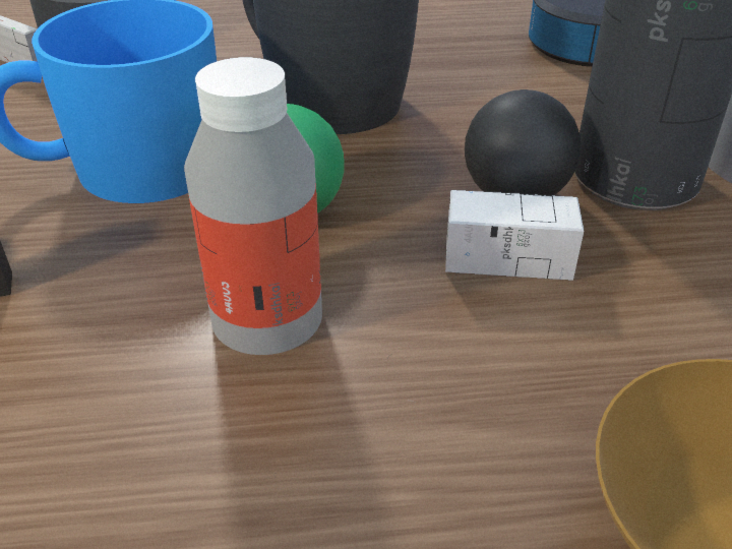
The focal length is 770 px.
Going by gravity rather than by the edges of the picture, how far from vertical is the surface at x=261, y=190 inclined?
26 deg
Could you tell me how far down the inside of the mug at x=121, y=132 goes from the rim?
3 in
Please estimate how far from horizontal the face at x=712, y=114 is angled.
90 deg
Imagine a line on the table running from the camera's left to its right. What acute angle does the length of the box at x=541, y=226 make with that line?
6 deg
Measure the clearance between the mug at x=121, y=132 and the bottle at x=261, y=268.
3 in
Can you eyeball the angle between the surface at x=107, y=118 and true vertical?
2 deg
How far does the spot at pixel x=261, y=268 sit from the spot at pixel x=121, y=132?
5 in
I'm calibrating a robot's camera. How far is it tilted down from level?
40 deg
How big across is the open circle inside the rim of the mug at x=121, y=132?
3 in
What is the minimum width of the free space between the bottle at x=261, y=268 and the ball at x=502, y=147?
4 in
